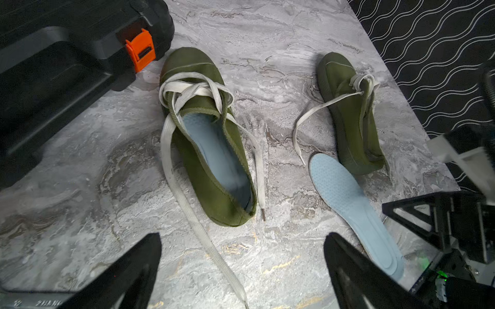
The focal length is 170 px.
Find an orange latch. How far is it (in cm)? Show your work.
Position in the image: (141, 49)
Endpoints: (129, 54), (153, 45)
Apparent size = sqrt((153 - 129)^2 + (54 - 45)^2) = 26 px
Physical size ≈ 3.7 cm
Depth = focal length * physical size / apparent size = 170 * 3.7 / 26 = 24.2 cm
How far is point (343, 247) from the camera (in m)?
0.082
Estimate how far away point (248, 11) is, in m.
0.399
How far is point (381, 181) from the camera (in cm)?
37.3
